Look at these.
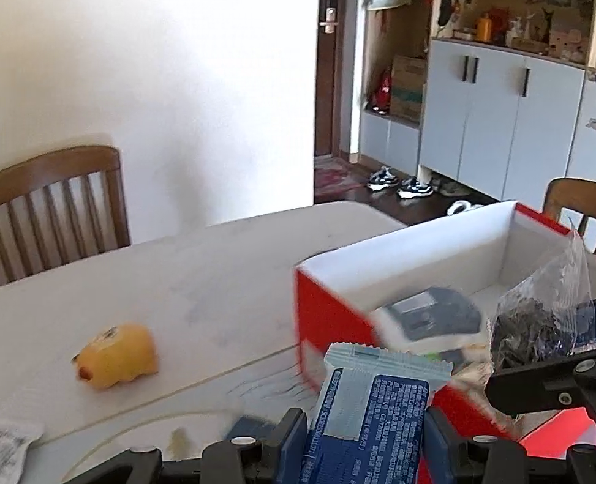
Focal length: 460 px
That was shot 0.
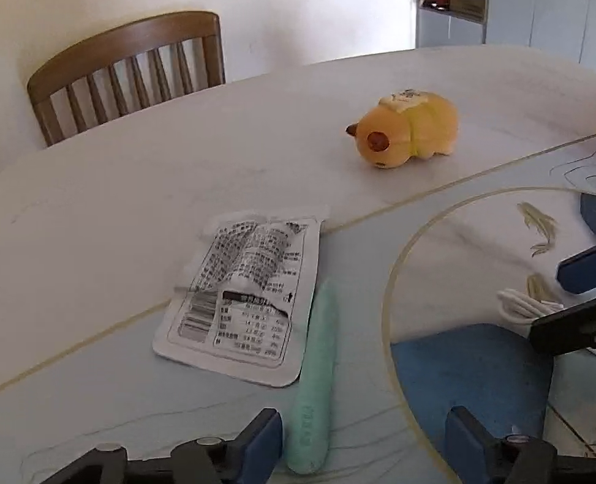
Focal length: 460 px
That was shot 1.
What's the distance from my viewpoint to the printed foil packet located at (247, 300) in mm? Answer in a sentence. That's 196 millimeters.
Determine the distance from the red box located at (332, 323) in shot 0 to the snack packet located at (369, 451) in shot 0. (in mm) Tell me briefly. Close to 183 millimeters.
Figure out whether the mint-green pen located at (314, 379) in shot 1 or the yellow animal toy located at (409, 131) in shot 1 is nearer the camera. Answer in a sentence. It's the mint-green pen.
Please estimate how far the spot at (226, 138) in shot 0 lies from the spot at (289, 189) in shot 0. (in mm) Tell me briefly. ~275 millimeters
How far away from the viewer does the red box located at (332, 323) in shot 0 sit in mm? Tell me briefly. 312 millimeters, roughly.
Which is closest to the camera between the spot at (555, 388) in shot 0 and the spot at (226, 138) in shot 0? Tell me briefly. Closer: the spot at (555, 388) in shot 0
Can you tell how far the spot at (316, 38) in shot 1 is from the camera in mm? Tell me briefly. 1154 millimeters from the camera.
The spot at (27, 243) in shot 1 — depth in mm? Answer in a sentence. It's about 287 millimeters away.
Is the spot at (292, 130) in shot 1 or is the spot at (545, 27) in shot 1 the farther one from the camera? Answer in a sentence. The spot at (545, 27) in shot 1, it's more distant.
